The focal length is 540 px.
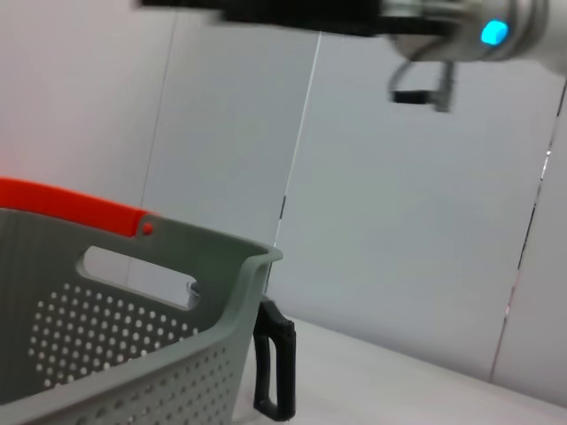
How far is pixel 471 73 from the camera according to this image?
2.740 ft

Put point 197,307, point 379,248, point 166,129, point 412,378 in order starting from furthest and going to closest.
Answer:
point 379,248 > point 412,378 > point 166,129 > point 197,307

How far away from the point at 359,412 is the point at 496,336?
1.076 ft

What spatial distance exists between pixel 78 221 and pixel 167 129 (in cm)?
23.2

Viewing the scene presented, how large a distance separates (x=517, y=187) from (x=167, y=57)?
1.785ft

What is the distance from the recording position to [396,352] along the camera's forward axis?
2.846 ft

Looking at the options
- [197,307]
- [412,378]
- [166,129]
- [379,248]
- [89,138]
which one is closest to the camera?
[197,307]

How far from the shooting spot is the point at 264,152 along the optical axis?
0.89 m

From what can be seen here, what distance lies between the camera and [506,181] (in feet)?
2.69

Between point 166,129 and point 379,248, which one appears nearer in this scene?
point 166,129

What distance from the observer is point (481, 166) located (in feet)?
2.73

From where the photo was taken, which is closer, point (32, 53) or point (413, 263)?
point (32, 53)

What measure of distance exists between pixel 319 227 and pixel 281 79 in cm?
25.7

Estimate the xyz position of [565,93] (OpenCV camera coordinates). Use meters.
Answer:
(0.419, -0.180, 0.794)

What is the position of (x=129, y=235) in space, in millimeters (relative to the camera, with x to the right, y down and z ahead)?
(-114, 15, 419)

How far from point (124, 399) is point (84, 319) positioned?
0.23m

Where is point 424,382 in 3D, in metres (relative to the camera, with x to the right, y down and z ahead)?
(0.204, 0.231, 0.754)

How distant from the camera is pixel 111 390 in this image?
19.9 centimetres

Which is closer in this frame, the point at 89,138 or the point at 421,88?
the point at 89,138

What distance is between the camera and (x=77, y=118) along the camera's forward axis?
49.8 cm

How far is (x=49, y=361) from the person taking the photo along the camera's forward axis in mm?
437

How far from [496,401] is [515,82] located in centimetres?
46.2

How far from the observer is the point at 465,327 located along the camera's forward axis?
0.85 metres
